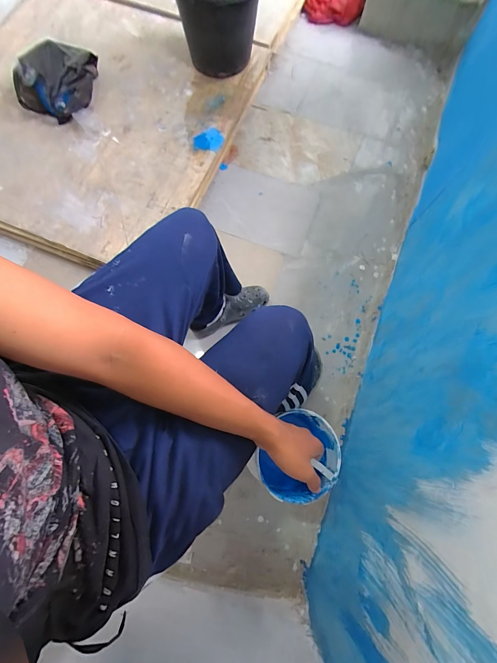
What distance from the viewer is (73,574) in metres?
0.332

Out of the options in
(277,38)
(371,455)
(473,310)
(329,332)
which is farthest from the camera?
(277,38)

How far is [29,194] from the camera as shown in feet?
3.421

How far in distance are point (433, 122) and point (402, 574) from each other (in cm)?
149.0

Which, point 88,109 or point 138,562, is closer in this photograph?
point 138,562

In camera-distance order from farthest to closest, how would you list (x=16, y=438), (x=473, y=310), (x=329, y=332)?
(x=329, y=332) > (x=473, y=310) > (x=16, y=438)

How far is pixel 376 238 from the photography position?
3.673ft

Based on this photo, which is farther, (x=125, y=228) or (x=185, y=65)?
(x=185, y=65)

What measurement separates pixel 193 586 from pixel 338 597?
393 millimetres

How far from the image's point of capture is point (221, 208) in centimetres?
113.0

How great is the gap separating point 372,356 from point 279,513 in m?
0.541

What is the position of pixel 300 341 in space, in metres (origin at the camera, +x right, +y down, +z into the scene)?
(0.084, 0.016, 0.500)

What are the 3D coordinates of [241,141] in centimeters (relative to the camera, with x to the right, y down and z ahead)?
(-2.9, -75.4, 122.3)

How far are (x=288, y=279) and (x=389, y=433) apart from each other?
575mm

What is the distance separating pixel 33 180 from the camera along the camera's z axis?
3.474 ft

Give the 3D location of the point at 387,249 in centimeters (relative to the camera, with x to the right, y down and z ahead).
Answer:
(48.9, -28.8, 109.5)

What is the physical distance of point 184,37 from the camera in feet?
3.847

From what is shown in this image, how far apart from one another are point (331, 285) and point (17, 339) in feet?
3.098

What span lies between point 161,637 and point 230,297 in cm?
80.0

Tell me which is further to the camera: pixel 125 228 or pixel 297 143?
pixel 297 143

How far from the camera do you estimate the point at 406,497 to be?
1.770ft

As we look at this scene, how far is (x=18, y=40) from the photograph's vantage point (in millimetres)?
1194

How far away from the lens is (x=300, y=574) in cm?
82.7
